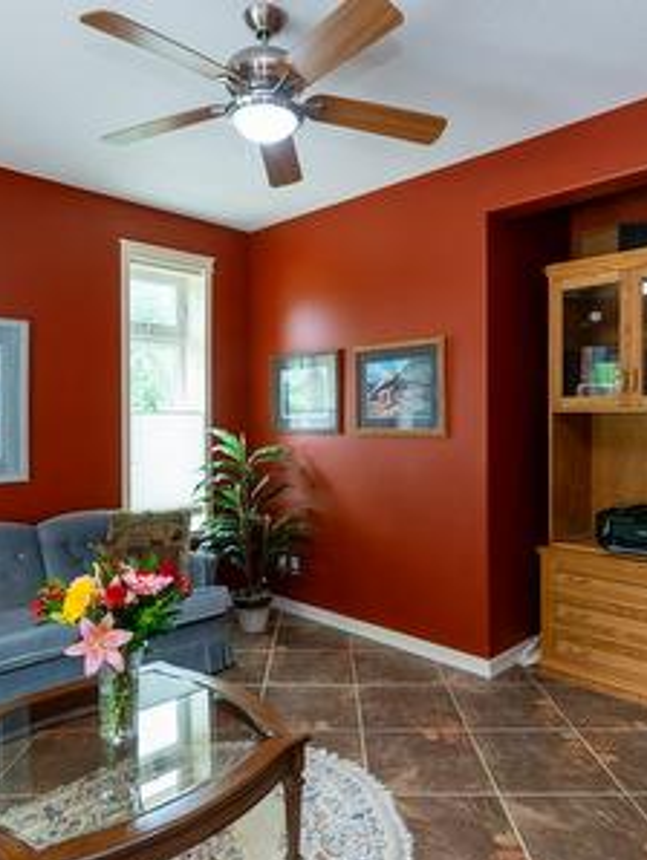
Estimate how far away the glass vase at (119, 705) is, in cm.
198.6
